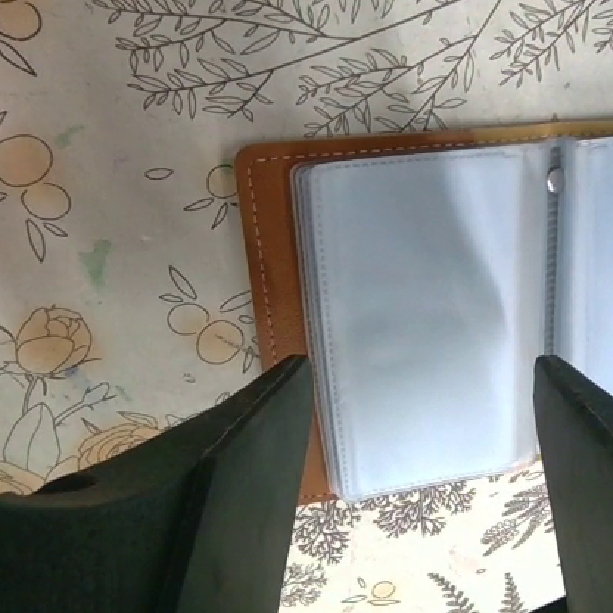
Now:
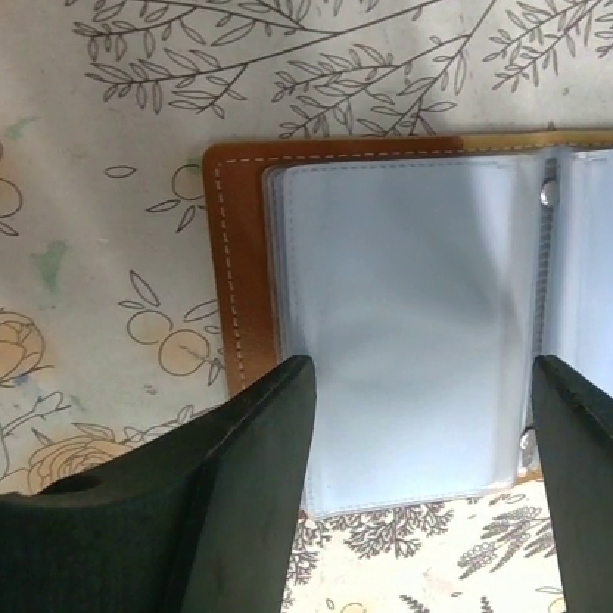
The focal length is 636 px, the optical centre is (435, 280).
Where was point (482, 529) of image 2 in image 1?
[504, 506]
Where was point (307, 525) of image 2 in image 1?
[338, 505]
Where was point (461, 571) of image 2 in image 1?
[485, 547]
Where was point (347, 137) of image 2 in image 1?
[366, 135]
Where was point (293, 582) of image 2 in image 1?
[327, 562]
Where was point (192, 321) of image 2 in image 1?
[227, 312]
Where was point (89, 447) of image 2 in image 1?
[133, 434]
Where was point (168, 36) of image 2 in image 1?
[201, 47]
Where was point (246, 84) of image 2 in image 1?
[273, 89]
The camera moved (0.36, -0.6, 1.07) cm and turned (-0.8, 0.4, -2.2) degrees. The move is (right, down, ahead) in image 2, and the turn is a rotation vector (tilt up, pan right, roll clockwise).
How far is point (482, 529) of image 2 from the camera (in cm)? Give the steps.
In image 1: (504, 506)
Lens distortion: small
With the camera's turn undone = (504, 506) rotated by (0.8, -0.4, 2.2) degrees = (491, 498)
Disparity in y = 498 - 529 = -31 px
Pixels from centre = 498 - 280 = 218 px
Depth = (focal length * move down - pixels from centre * move ahead) / disparity = (636 * (-0.6) - 218 * 1.07) / (-31) = (-381.6 - 233.26) / (-31) = -614.86 / (-31) = 19.8 cm
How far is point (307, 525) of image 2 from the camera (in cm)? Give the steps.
In image 1: (338, 505)
Lens distortion: small
With the camera's turn undone = (338, 505) rotated by (0.8, -0.4, 2.2) degrees = (326, 491)
Disparity in y = 491 - 525 = -34 px
Pixels from centre = 491 - 280 = 211 px
Depth = (focal length * move down - pixels from centre * move ahead) / disparity = (636 * (-0.6) - 211 * 1.07) / (-34) = (-381.6 - 225.77) / (-34) = -607.37 / (-34) = 17.9 cm
